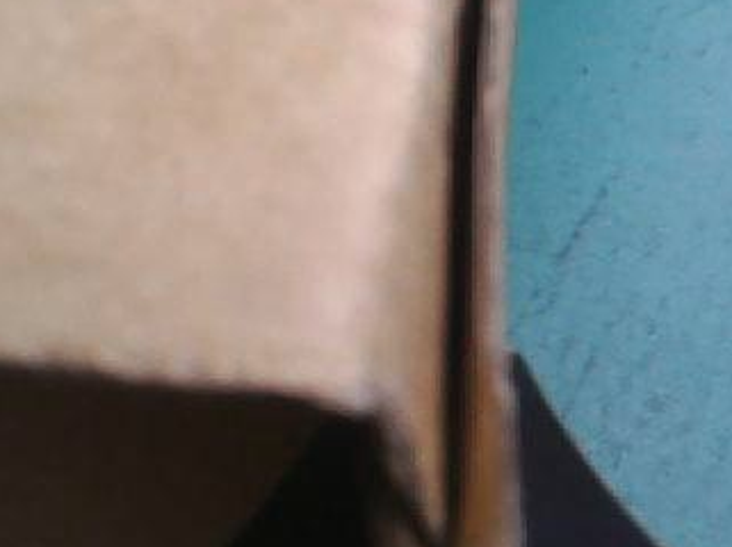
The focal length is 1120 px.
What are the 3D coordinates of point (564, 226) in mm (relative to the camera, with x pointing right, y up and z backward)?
(48, 11, -273)

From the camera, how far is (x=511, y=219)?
274mm

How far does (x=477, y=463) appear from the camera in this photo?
9.8 cm

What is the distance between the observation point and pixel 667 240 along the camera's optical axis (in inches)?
10.64

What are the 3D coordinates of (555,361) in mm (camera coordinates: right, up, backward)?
(43, -20, -257)

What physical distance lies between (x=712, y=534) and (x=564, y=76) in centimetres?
12.1

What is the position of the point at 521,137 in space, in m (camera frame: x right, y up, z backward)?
(0.040, 0.035, -0.285)

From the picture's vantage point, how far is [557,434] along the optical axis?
3.93 inches

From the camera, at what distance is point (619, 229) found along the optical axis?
272 millimetres

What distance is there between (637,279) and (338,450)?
7.08 inches

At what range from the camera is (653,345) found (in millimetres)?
258

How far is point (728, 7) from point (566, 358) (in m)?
0.118

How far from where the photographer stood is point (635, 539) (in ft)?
0.283

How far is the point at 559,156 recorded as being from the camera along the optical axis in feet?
0.927

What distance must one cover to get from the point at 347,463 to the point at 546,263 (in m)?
0.178

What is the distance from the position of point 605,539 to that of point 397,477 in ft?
0.060

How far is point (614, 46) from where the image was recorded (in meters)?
0.299
